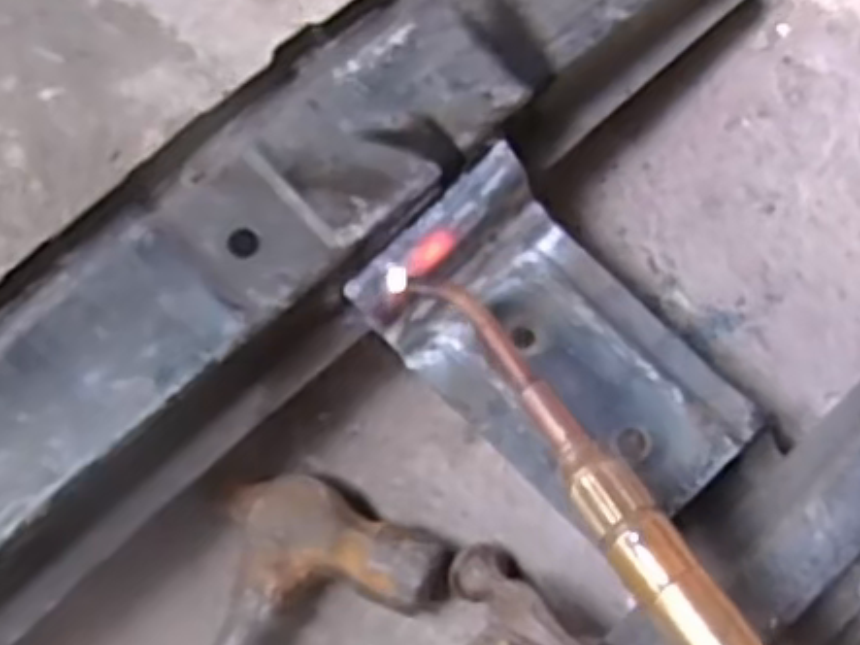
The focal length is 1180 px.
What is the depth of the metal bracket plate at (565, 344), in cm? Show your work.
Edge pixels: (417, 217), (689, 505)
Real size ≈ 17.8 cm
Size in pixels = √((689 - 417)² + (505 - 217)²) = 396 px
Distance from the camera = focal length · real size / size in pixels = 1180 · 17.8 / 396 = 53.0 cm
